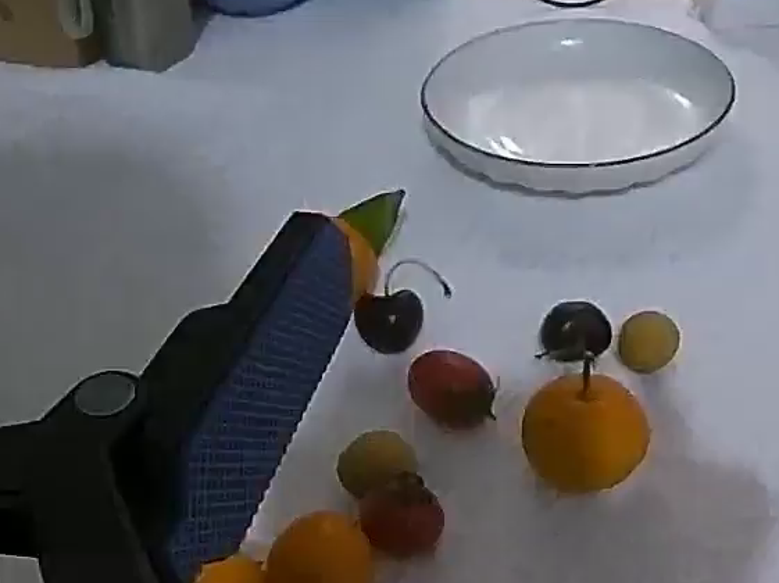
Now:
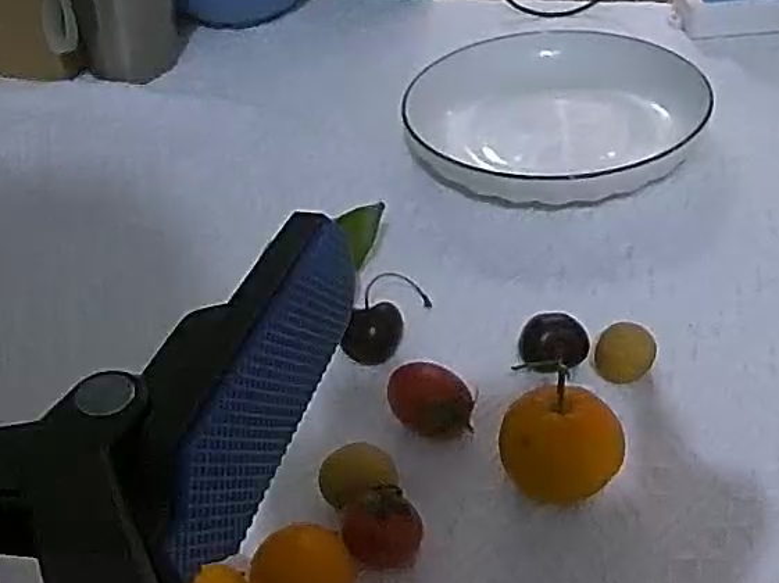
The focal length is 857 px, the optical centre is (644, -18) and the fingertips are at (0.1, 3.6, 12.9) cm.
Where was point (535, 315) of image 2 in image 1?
[557, 304]
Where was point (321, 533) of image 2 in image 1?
[341, 522]
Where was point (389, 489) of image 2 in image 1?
[410, 477]
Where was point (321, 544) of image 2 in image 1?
[342, 533]
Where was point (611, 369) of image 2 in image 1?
[635, 358]
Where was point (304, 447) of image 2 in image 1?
[311, 442]
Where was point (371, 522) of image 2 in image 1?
[393, 510]
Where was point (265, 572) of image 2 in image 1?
[283, 561]
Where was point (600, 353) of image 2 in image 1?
[623, 341]
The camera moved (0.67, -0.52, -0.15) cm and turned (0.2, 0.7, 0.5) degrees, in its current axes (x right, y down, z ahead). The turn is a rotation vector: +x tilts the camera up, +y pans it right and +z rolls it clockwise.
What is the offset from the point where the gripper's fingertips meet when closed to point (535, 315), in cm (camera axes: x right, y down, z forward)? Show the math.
Match in image 1: (557, 304)
Lens distortion: too large to triangulate
Depth: about 32.5 cm
Right of the camera: about -4.4 cm
Down from the camera: about 13.4 cm
From the fingertips = (right, down, depth) - fingertips = (-4.4, 13.4, 32.5) - (0.1, 3.6, 12.9) = (-4.5, 9.8, 19.6) cm
Would closing now pinch that exact spot? no
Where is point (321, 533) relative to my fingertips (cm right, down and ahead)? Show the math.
Match in image 1: (341, 522)
Lens distortion: too large to triangulate
Depth: about 21.1 cm
Right of the camera: about -10.0 cm
Down from the camera: about 17.1 cm
From the fingertips = (right, down, depth) - fingertips = (-10.0, 17.1, 21.1) - (0.1, 3.6, 12.9) = (-10.1, 13.5, 8.2) cm
Would closing now pinch that exact spot? no
